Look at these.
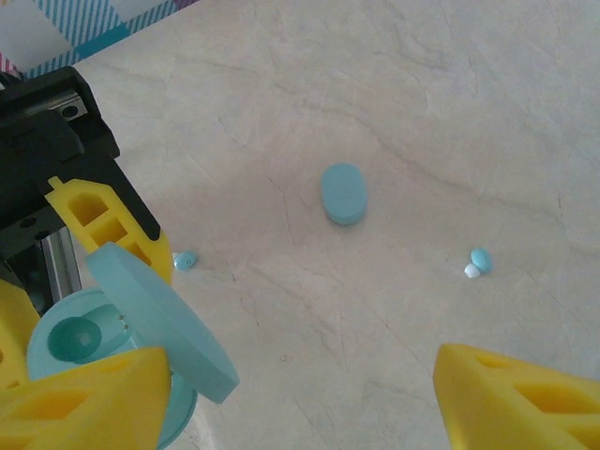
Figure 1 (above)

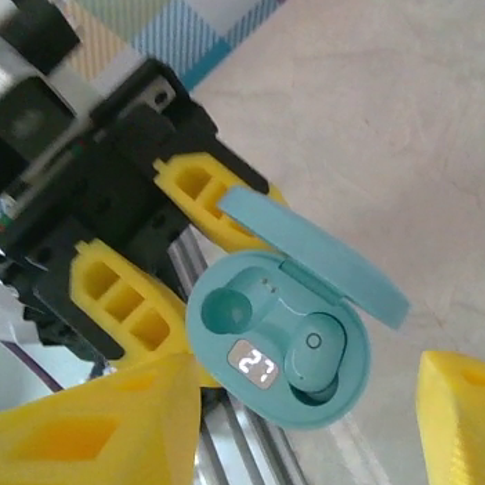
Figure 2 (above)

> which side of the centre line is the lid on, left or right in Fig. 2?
right
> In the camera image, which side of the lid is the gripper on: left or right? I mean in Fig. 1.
right
